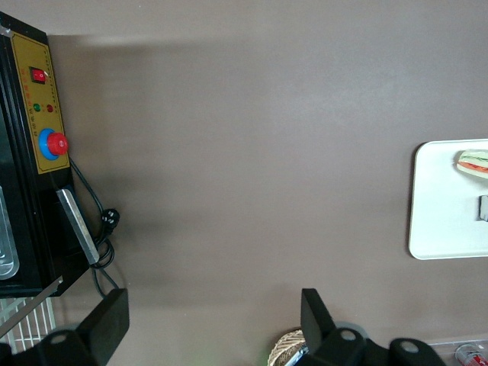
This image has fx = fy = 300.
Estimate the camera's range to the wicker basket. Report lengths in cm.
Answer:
63.5 centimeters
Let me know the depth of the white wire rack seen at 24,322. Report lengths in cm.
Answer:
61.7 centimeters
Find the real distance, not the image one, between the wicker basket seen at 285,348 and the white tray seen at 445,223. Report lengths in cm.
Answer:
43.4 centimeters
